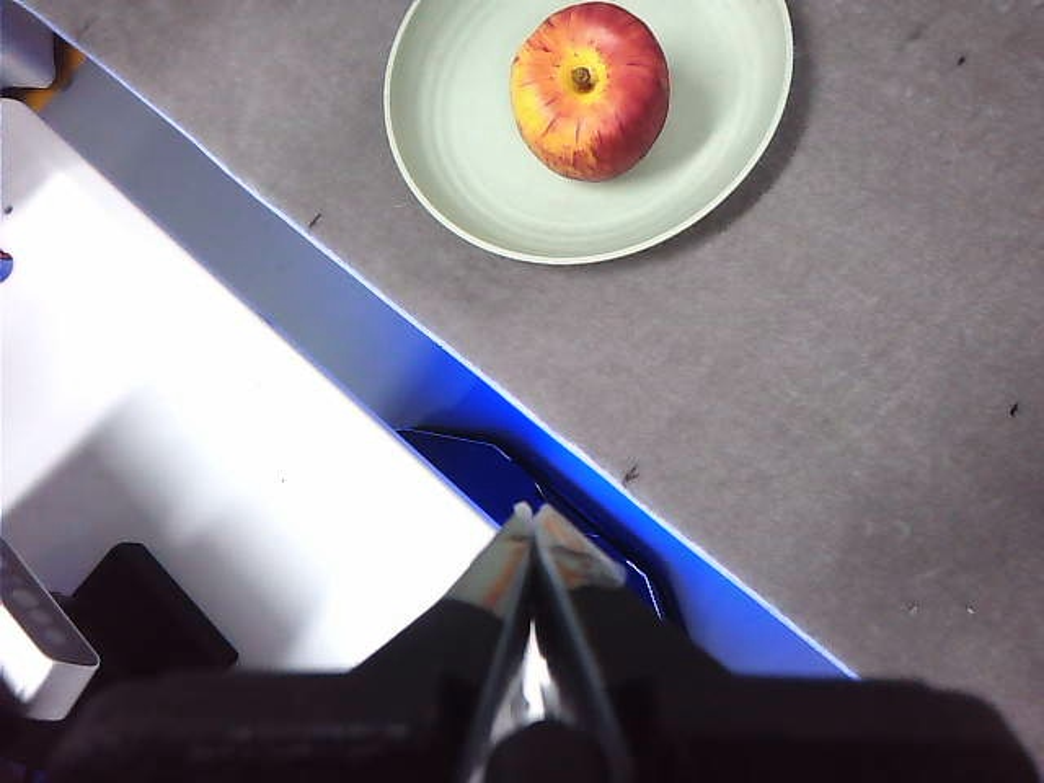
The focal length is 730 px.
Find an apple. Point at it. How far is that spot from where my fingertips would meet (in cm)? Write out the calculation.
Where the fingertips would meet: pixel (534, 530), depth ~ 13.4 cm
Apple: pixel (589, 88), depth ~ 31.7 cm
Forward = object depth - fingertip depth = 31.7 - 13.4 = 18.3 cm
Right of the fingertips ~ 2.4 cm
Down from the fingertips ~ -15.5 cm
Straight-line distance = sqrt(forward**2 + right**2 + down**2) = sqrt(18.3**2 + 2.4**2 + (-15.5)**2) = 24.1 cm
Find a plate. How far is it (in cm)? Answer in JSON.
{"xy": [457, 147], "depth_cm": 39.6}
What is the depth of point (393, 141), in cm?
37.9
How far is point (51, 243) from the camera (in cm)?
43.5
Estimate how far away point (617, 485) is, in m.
0.342
